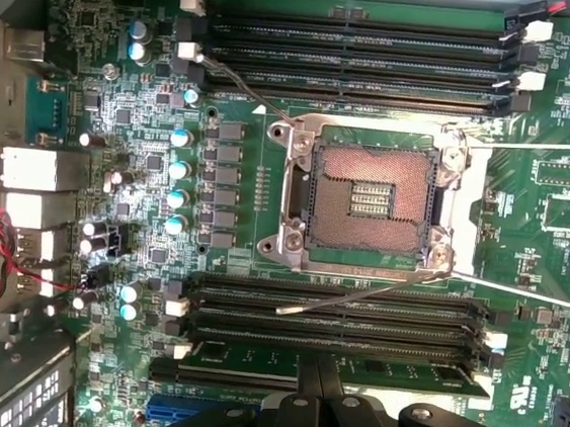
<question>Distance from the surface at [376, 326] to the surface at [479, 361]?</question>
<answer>~5.0 cm</answer>
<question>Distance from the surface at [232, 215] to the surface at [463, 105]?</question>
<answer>~12.0 cm</answer>
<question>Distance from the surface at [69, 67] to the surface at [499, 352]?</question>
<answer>~24.5 cm</answer>
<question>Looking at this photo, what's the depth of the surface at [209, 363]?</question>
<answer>~17.7 cm</answer>
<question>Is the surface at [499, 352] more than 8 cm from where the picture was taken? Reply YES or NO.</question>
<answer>YES</answer>
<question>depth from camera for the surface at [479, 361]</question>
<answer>~18.7 cm</answer>
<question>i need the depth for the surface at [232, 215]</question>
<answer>~19.0 cm</answer>
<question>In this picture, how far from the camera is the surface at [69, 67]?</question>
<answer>~18.7 cm</answer>
